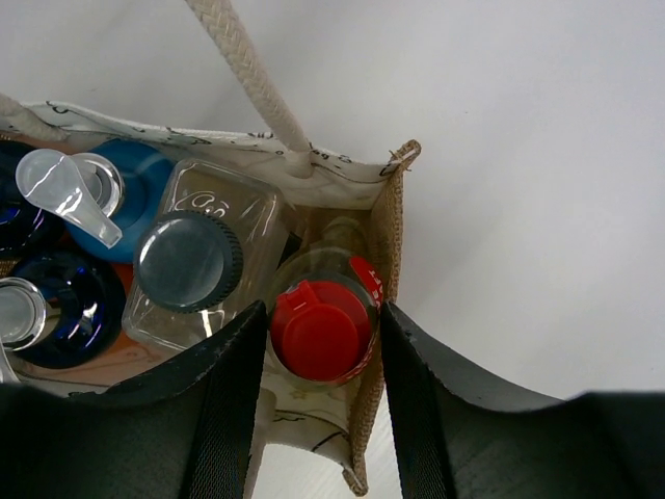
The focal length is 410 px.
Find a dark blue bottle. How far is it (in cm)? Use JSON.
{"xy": [76, 310], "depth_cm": 17.2}
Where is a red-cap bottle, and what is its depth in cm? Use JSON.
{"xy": [320, 325], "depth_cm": 11.7}
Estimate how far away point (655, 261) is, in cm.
31.1
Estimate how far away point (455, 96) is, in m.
0.315
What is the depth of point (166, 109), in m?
0.317
